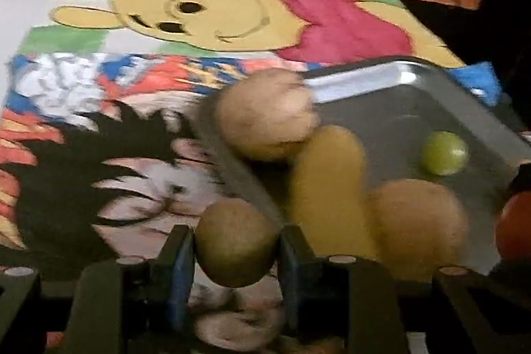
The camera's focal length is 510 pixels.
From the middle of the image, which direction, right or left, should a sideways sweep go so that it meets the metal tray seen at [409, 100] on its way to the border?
right
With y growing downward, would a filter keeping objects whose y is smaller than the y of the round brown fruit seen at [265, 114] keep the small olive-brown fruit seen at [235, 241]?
no
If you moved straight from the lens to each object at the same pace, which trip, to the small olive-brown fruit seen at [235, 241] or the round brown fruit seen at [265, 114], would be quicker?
the small olive-brown fruit
